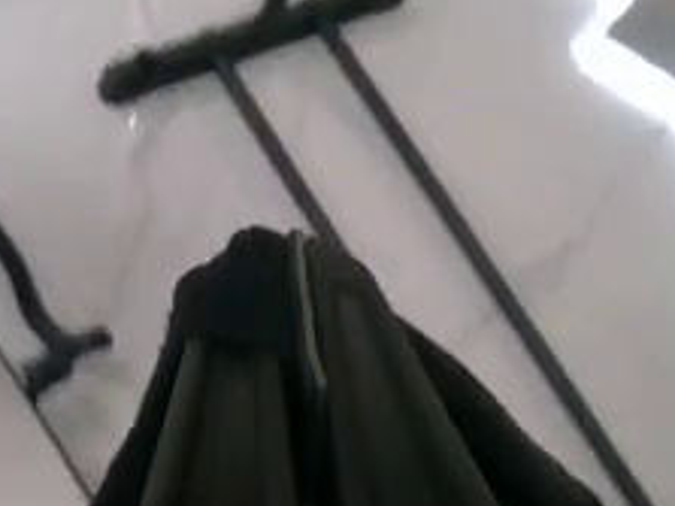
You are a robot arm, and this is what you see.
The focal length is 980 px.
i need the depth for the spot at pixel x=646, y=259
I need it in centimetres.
I'd say 114.3 centimetres.

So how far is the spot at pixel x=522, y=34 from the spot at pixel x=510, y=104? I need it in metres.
Somewhere around 0.102 metres.

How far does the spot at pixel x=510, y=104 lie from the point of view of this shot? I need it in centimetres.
Roughly 118.4 centimetres from the viewpoint.

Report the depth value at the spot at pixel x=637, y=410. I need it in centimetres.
Somewhere near 106.6 centimetres.

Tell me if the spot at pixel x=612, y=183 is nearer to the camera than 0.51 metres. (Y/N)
N.

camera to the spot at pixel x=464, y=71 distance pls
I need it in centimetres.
Depth: 118.6 centimetres.

